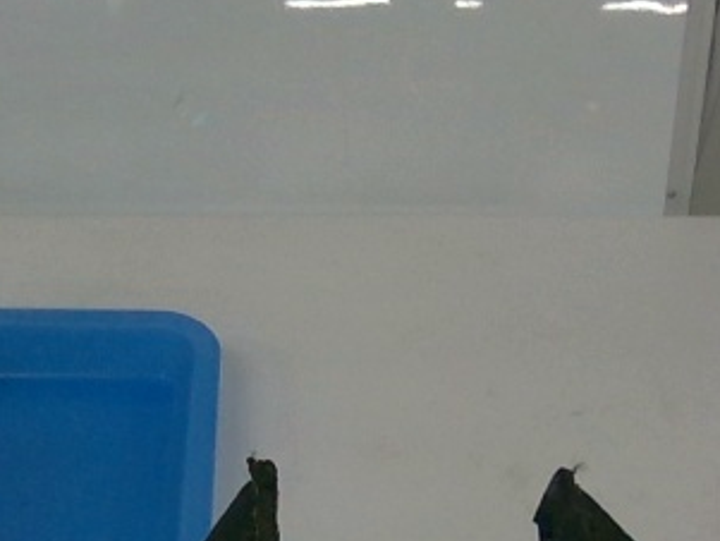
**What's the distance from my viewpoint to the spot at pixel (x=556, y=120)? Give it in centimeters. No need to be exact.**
I'd estimate 69 cm.

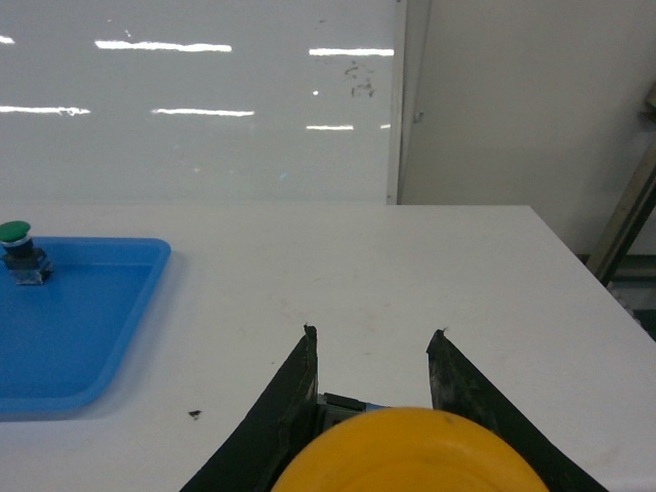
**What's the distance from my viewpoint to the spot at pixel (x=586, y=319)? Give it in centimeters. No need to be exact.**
I'd estimate 52 cm.

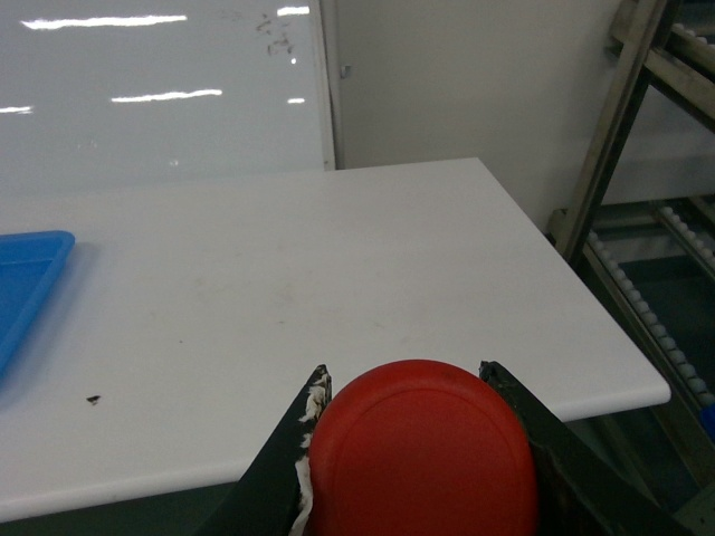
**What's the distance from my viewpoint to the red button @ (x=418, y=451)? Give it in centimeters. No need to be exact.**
I'd estimate 7 cm.

